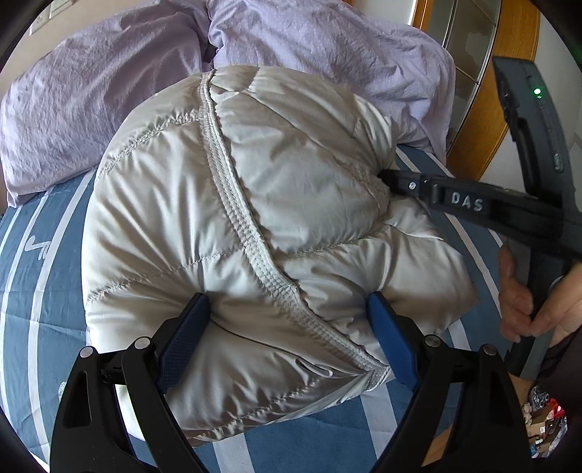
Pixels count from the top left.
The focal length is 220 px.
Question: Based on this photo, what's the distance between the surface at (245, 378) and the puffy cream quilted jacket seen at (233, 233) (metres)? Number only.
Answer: 0.07

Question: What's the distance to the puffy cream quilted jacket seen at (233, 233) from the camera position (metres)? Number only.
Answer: 0.11

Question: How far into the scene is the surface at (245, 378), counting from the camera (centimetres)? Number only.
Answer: 9

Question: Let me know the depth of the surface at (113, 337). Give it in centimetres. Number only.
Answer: 8

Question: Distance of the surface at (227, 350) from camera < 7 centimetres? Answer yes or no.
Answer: No

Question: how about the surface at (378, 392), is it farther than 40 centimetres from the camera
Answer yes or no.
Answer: No

